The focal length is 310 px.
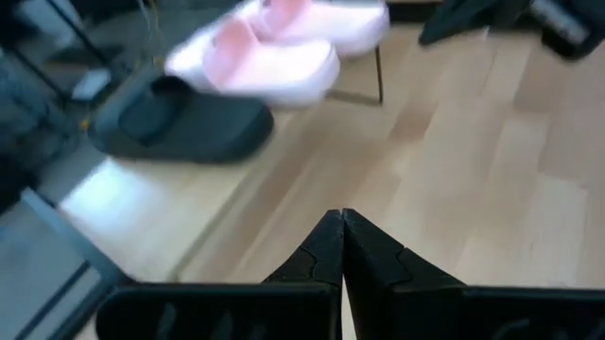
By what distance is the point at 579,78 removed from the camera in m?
0.437

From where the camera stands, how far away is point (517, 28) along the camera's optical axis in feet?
1.790

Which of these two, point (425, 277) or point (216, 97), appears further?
point (216, 97)

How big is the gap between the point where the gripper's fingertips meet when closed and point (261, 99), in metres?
0.231

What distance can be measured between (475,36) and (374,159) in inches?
13.36

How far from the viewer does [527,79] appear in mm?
462

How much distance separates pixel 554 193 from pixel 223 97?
384 millimetres

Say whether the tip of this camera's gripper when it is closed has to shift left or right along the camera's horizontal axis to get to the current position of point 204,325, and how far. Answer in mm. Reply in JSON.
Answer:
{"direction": "left", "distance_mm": 22}

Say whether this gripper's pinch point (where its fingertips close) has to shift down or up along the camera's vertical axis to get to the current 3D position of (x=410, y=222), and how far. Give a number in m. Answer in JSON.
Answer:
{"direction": "down", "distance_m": 0.041}

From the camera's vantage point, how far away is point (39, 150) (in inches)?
91.21

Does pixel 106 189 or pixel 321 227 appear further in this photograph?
pixel 106 189

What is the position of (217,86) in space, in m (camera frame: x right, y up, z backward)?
(-0.097, 0.096, -0.340)

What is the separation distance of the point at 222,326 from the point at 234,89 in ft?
1.066

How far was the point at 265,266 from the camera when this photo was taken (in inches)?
14.98

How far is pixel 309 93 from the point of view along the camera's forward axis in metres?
0.302

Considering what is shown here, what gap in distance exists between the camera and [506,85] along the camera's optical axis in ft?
1.531

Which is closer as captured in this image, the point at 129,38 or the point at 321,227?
the point at 321,227

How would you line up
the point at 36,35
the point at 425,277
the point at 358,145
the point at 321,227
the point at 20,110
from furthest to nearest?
the point at 36,35, the point at 20,110, the point at 358,145, the point at 321,227, the point at 425,277

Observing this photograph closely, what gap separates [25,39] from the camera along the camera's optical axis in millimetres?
3163

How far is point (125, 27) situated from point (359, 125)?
13.311 ft

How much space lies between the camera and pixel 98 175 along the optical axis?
1.139 feet

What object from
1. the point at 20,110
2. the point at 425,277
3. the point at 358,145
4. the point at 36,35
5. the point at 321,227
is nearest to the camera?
the point at 425,277

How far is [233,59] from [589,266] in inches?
16.81

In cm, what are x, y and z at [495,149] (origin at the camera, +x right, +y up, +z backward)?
(25.1, 3.1, -40.0)

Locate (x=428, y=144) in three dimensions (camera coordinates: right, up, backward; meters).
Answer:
(0.175, 0.040, -0.434)

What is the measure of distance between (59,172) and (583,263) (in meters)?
2.666

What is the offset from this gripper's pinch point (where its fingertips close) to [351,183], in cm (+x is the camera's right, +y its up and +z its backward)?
(5.4, 0.4, -31.7)
